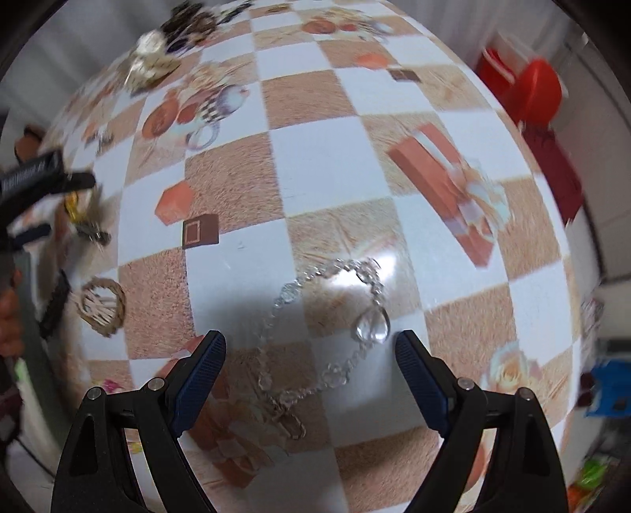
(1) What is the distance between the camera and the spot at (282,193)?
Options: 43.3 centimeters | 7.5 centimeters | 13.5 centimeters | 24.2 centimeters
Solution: 13.5 centimeters
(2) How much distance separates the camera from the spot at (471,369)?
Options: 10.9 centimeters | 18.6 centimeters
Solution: 10.9 centimeters
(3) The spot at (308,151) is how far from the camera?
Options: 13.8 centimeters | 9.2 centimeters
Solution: 13.8 centimeters
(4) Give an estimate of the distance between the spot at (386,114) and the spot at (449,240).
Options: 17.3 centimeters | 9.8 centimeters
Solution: 9.8 centimeters
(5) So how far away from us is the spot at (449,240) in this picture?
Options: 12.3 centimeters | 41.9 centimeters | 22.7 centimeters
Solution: 12.3 centimeters
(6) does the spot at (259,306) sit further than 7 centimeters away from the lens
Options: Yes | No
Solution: Yes
